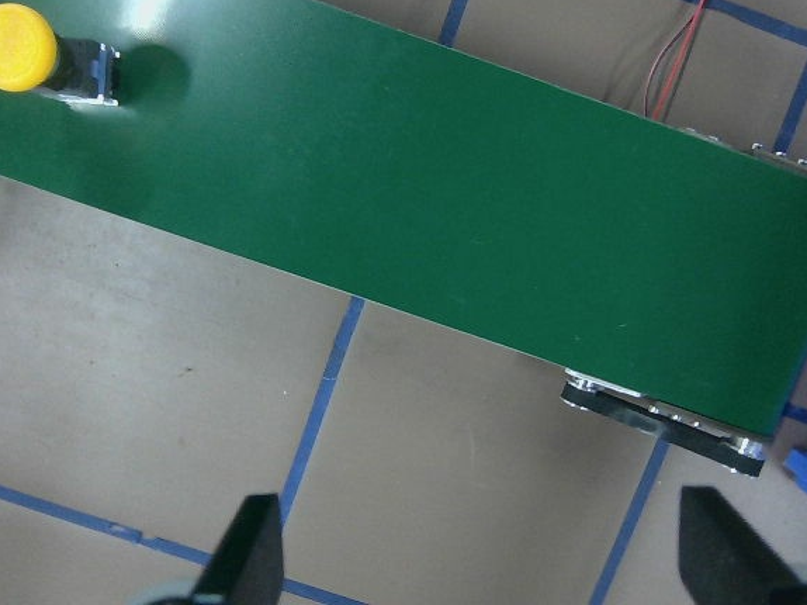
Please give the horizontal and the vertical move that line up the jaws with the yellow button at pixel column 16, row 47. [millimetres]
left by 200 millimeters, then up by 142 millimeters
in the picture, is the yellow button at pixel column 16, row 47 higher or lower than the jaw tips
higher
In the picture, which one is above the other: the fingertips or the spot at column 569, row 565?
the fingertips
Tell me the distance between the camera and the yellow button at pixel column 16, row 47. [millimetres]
297 millimeters
